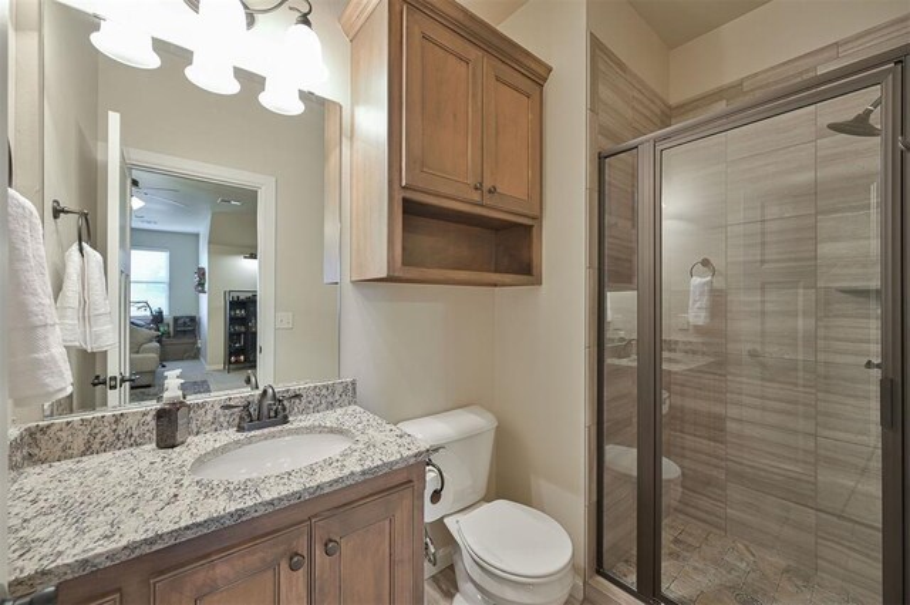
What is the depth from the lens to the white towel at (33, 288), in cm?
67.9
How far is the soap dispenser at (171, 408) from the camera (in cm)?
104.9
